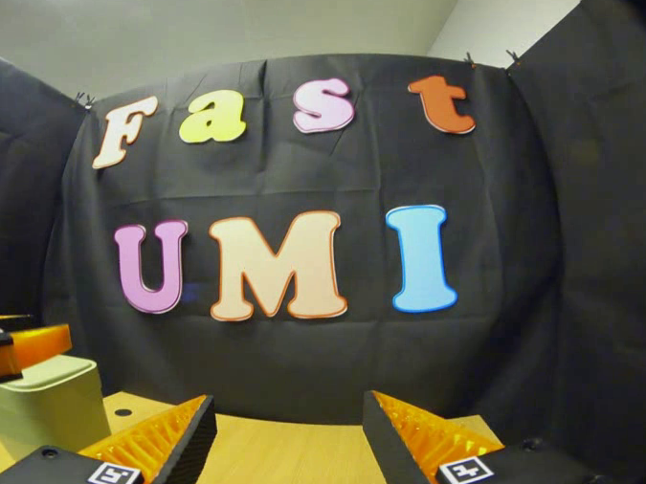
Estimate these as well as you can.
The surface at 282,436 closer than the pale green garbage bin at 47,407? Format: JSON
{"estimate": false}

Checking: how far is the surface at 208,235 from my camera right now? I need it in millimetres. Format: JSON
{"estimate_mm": 848}

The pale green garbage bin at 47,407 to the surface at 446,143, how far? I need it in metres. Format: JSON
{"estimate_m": 1.121}

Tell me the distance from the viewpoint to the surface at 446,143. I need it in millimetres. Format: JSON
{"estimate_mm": 857}

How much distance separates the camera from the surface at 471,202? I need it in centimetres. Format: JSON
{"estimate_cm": 81.2}

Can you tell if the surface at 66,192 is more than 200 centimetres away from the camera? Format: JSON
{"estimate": false}

